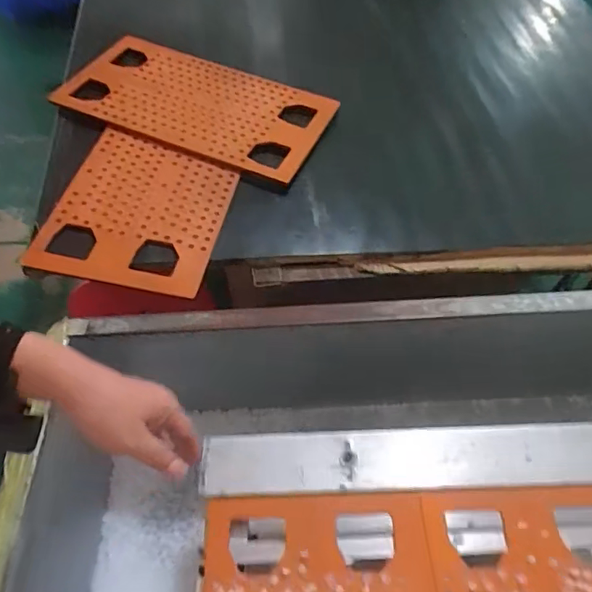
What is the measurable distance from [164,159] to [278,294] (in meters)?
0.279

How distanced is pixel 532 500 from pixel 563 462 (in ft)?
0.200

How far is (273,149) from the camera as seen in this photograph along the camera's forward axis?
0.852m

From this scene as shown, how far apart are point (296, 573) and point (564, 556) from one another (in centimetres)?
27.5

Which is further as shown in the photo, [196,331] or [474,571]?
[196,331]

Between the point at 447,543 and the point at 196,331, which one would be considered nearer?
the point at 447,543

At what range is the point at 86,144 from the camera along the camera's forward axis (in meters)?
0.869

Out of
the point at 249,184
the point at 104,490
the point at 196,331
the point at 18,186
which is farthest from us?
the point at 18,186

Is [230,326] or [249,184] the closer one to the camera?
[230,326]

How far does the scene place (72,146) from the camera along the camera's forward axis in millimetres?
876

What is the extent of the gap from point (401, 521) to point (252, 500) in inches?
6.50

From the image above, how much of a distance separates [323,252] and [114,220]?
11.62 inches

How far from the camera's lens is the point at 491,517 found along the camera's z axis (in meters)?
0.573

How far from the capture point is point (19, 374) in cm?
40.1

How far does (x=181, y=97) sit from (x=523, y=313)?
638 millimetres

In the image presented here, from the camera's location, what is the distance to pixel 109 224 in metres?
0.743

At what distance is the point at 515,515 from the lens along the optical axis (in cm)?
57.1

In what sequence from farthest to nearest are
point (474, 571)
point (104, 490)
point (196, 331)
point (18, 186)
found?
1. point (18, 186)
2. point (104, 490)
3. point (196, 331)
4. point (474, 571)

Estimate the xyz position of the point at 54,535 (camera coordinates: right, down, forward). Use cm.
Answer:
(-30.5, 30.2, 67.5)

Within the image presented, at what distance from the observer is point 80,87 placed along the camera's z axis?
35.19 inches

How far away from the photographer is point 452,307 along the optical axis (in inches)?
24.83

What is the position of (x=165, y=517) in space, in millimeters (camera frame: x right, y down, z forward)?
(-177, 300, 724)

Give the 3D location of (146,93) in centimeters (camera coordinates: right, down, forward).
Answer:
(-24.8, -33.6, 88.9)
